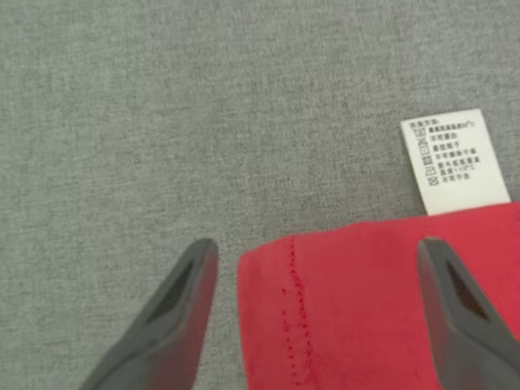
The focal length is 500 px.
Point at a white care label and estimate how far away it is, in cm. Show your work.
Position in the image: (454, 163)
Opposite edges: (440, 114), (468, 208)
Span in the image = √((468 − 440)² + (208 − 114)²) = 98 px
Actual span ≈ 2.7 cm
Distance = focal length × actual span ÷ span in the image = 500 × 2.7 ÷ 98 = 13.8 cm
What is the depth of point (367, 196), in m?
0.141
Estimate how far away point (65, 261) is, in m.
0.148
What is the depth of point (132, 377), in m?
0.072
